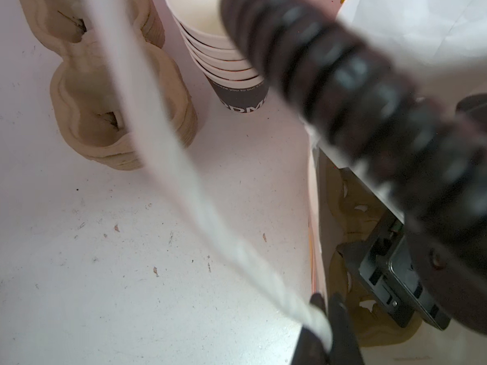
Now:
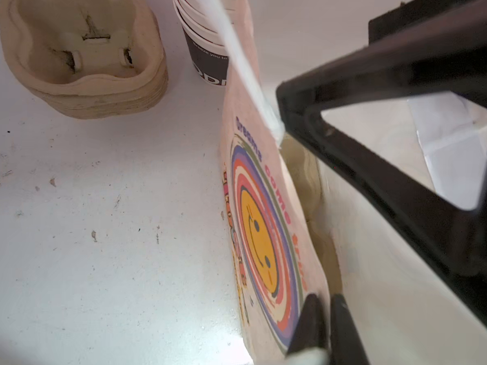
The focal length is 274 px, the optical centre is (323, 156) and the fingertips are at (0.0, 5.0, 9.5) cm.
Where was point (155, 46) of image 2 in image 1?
[179, 94]
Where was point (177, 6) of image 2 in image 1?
[191, 54]
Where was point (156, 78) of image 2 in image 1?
[185, 123]
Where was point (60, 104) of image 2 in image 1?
[109, 163]
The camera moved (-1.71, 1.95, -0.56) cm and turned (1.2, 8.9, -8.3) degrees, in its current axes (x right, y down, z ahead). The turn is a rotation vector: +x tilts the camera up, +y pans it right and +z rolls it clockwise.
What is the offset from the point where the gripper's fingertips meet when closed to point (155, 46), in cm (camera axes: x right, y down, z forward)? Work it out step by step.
Match in image 1: (179, 94)
Lens distortion: small
With the camera's turn undone = (179, 94) rotated by (-1.2, -8.9, 8.3) degrees = (132, 69)
Parallax in x = 132 − 155 = -23 px
Pixels from centre = 132 − 323 = -191 px
Depth = (focal length × move right − pixels from centre × move ahead) / parallax = (274 × (-1.71) − (-191) × (-0.56)) / (-23) = (-468.54 − 106.96) / (-23) = -575.5 / (-23) = 25.0 cm
Right of the camera ≈ -15.4 cm
Down from the camera ≈ -9.4 cm
Offset = (right, down, depth) − fingertips = (-15.4, -9.4, 25.0) − (0.0, 5.0, 9.5) = (-15.4, -14.4, 15.5) cm
Between the fingers? no
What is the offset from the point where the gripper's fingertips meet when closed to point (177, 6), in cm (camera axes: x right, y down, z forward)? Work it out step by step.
Match in image 1: (191, 54)
Lens distortion: small
With the camera's turn undone = (191, 54) rotated by (-1.2, -8.9, 8.3) degrees = (153, 29)
Parallax in x = 153 − 177 = -24 px
Pixels from centre = 153 − 323 = -170 px
Depth = (focal length × move right − pixels from centre × move ahead) / parallax = (274 × (-1.71) − (-170) × (-0.56)) / (-24) = (-468.54 − 95.2) / (-24) = -563.74 / (-24) = 23.5 cm
Right of the camera ≈ -12.5 cm
Down from the camera ≈ -12.1 cm
Offset = (right, down, depth) − fingertips = (-12.5, -12.1, 23.5) − (0.0, 5.0, 9.5) = (-12.5, -17.1, 14.0) cm
Between the fingers? no
